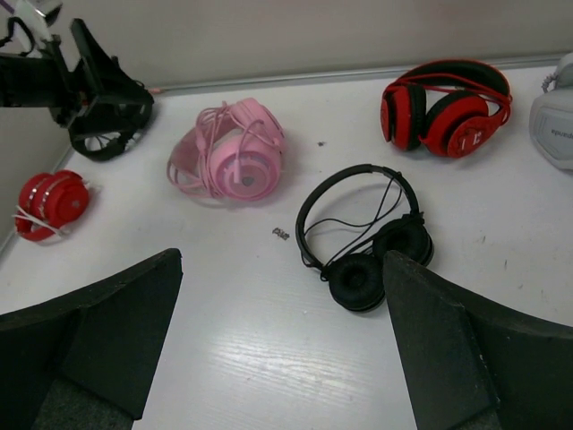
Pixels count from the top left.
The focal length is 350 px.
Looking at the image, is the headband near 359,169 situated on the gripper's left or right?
Right
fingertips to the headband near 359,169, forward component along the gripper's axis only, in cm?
26 cm
